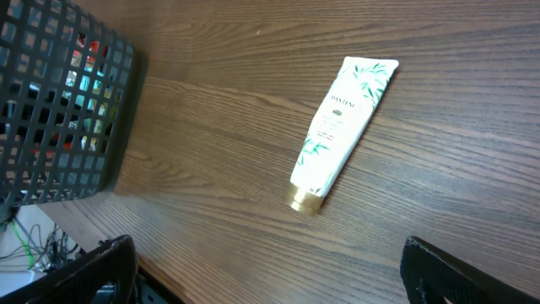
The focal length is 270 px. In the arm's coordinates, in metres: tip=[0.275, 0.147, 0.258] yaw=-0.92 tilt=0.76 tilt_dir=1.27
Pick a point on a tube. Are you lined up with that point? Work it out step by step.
Tube: at (349, 104)
Going straight down, the gripper lands at: (377, 213)
Error right in the picture: about -0.021 m
Error up in the picture: about 0.131 m
Picture right, in the arm's axes = (cos(yaw), sin(yaw)) = (cos(-0.92), sin(-0.92)) = (0.606, -0.796)
Picture up, in the arm's axes = (-sin(yaw), cos(yaw)) = (0.796, 0.606)
Move = error right * picture right + error up * picture up = -0.021 * (0.606, -0.796) + 0.131 * (0.796, 0.606) = (0.092, 0.096) m
New position = tip + move = (0.275, 0.147) + (0.092, 0.096) = (0.367, 0.243) m
Distance to move = sqrt(0.092^2 + 0.096^2) = 0.133 m
Lined up (within 0.02 m)? 0.133 >= 0.02, so no
